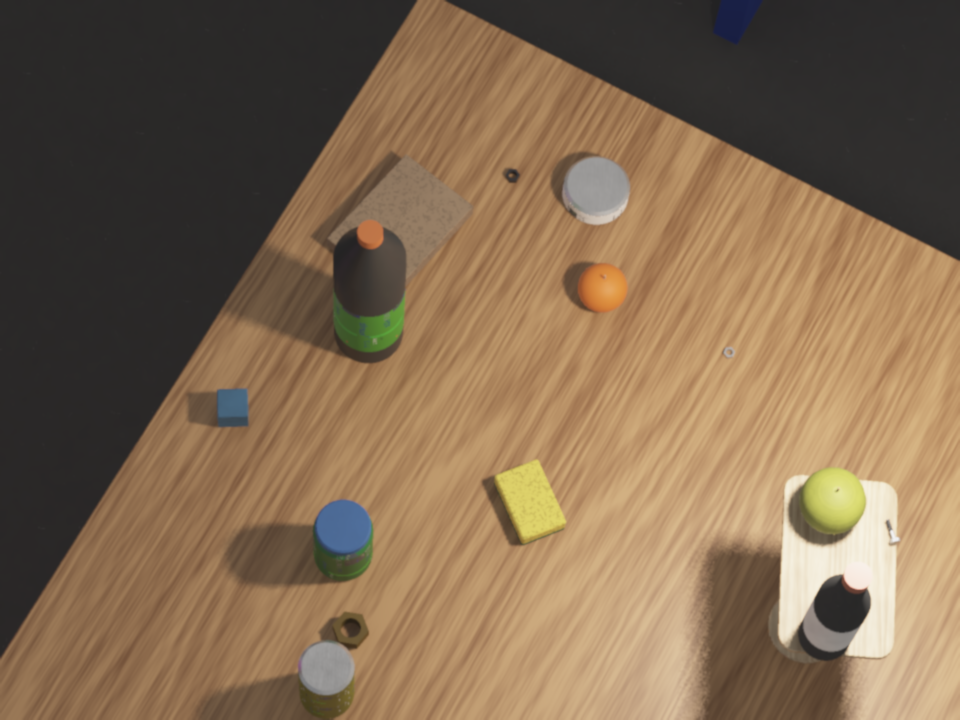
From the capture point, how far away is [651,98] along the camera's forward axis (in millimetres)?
4802

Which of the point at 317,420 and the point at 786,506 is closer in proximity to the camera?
the point at 786,506

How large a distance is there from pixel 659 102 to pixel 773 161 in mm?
217

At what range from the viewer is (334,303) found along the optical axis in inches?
137.38

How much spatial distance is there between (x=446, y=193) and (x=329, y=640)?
642 millimetres

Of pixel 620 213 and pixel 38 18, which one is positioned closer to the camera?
pixel 620 213

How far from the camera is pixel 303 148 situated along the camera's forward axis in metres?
4.741

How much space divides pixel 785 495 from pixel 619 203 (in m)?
0.542

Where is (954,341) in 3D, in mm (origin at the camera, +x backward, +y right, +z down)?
(-3636, 606, -24)

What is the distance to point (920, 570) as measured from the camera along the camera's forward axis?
352.2 cm

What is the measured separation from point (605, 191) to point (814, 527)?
2.049 feet

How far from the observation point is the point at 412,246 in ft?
11.888

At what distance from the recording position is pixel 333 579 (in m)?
3.479

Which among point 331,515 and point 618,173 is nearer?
point 331,515

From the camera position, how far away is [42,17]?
4.808m

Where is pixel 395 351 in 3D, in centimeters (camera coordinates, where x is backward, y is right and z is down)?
(-359.7, -10.7, -1.1)

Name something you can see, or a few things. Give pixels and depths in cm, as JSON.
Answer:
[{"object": "jar", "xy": [343, 540], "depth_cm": 338.5}, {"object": "bottle", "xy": [369, 292], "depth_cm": 337.4}]

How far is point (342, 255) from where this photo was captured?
3.368 meters
